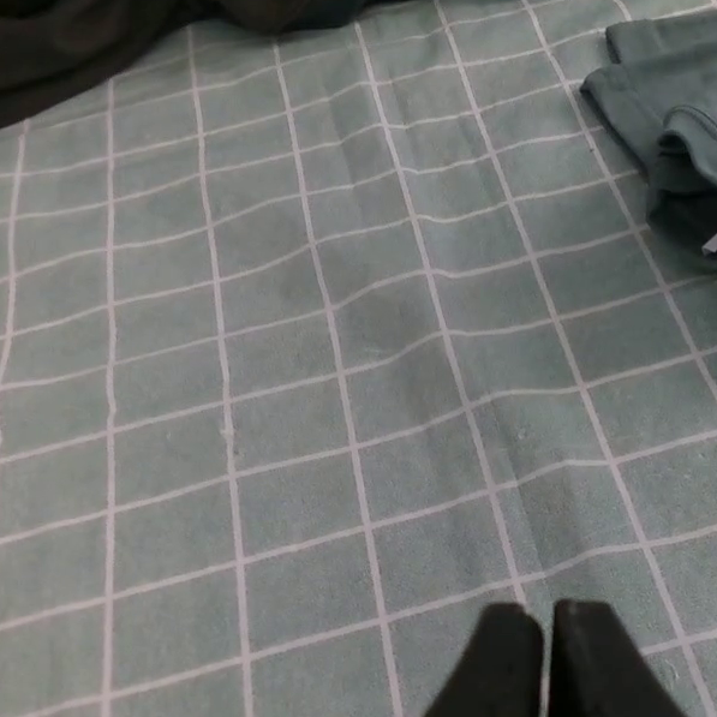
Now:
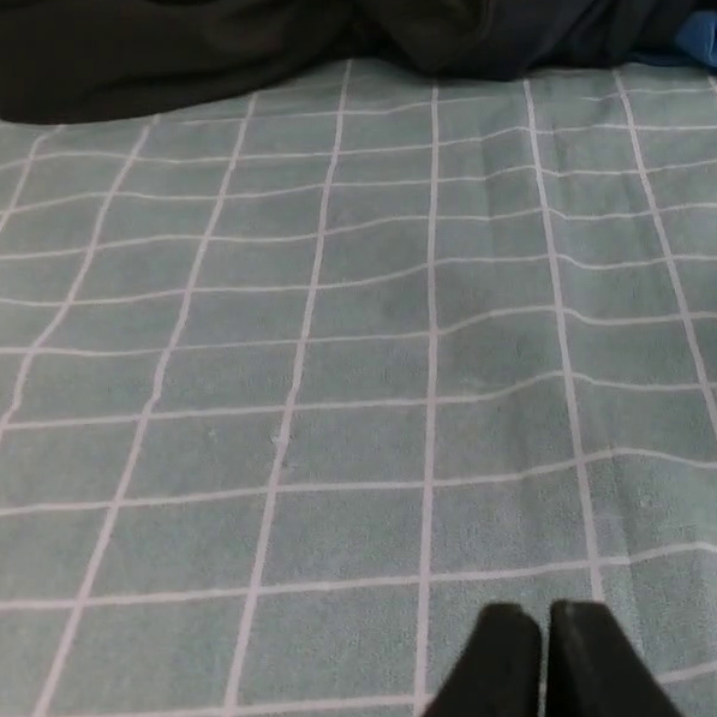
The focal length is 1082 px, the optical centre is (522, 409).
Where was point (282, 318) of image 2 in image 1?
[198, 317]
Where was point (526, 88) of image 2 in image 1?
[359, 34]
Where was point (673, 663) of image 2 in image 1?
[559, 557]
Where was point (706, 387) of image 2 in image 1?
[557, 320]
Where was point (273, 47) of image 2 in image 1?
[117, 35]
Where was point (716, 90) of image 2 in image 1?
[528, 10]
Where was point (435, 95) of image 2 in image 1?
[277, 56]
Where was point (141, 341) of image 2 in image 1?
[84, 361]
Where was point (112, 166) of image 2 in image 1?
[3, 187]
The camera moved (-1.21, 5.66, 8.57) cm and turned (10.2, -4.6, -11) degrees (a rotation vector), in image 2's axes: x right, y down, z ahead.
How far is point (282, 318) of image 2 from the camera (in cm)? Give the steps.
Same point in image 1: (198, 317)
Lens distortion: small
Without the rotation = (198, 317) rotated by (-10.2, 4.6, 11) degrees = (296, 458)
Disparity in y = 458 - 318 = 140 px
Pixels from centre = 458 - 409 = 49 px
Depth = (focal length * move down - pixels from centre * move ahead) / disparity = (1082 * 5.66 - 49 * 8.57) / 140 = (6124.12 - 419.93) / 140 = 5704.19 / 140 = 40.7 cm
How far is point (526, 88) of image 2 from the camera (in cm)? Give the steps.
Same point in image 1: (359, 34)
Lens distortion: small
Without the rotation = (359, 34) rotated by (-10.2, 4.6, 11) degrees = (505, 225)
Disparity in y = 225 - 88 = 137 px
Pixels from centre = 225 - 409 = -184 px
Depth = (focal length * move down - pixels from centre * move ahead) / disparity = (1082 * 5.66 - (-184) * 8.57) / 137 = (6124.12 - (-1576.88)) / 137 = 7701 / 137 = 56.2 cm
